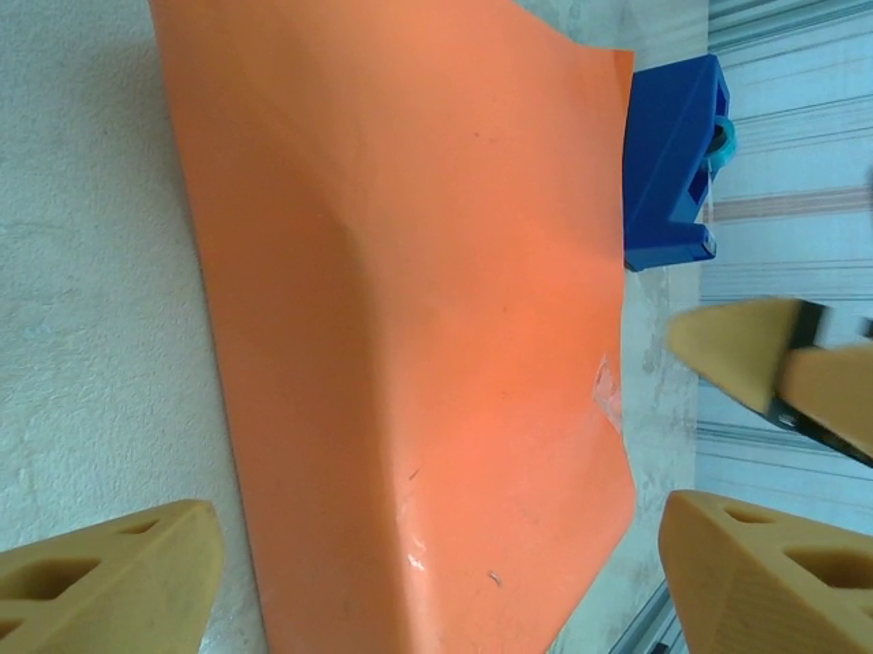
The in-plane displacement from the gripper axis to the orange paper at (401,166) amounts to 0.008 m to the left and 0.051 m up.
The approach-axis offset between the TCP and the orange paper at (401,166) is 0.053 m.
